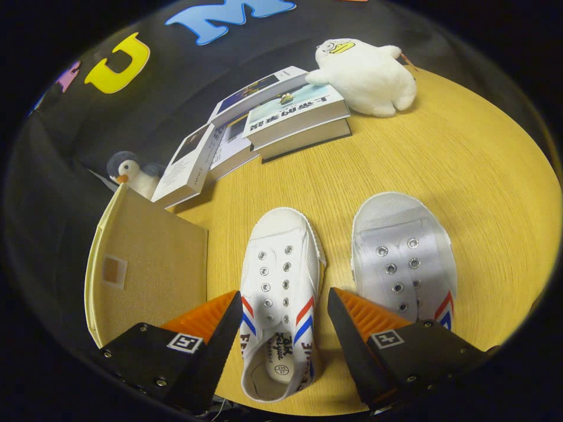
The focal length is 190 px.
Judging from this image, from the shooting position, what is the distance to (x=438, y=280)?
0.099 meters

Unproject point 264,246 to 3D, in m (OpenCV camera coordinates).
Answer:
(-0.017, 0.040, 0.187)

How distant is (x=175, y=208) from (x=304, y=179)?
0.351 metres

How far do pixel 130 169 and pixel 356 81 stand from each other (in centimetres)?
54.1

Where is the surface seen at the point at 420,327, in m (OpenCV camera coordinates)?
(0.071, 0.066, 0.060)

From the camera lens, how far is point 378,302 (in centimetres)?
11.6

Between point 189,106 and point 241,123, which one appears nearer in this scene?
point 241,123

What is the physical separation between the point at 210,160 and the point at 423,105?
1.475 feet

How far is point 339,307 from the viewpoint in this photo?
11.6cm

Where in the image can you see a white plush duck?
(366, 73)

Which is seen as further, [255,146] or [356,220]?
[255,146]

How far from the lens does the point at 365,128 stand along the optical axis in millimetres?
259

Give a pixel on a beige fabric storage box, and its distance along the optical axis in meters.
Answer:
(152, 269), 0.191 meters

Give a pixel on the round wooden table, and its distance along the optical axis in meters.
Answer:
(430, 158), 0.181 meters

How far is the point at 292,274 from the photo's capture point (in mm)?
157

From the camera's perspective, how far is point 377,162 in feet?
0.723

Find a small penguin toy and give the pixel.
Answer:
(128, 173)

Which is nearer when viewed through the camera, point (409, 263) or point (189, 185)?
point (409, 263)

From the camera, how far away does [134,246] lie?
0.593 feet

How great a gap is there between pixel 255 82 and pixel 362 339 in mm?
587

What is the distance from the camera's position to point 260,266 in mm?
178
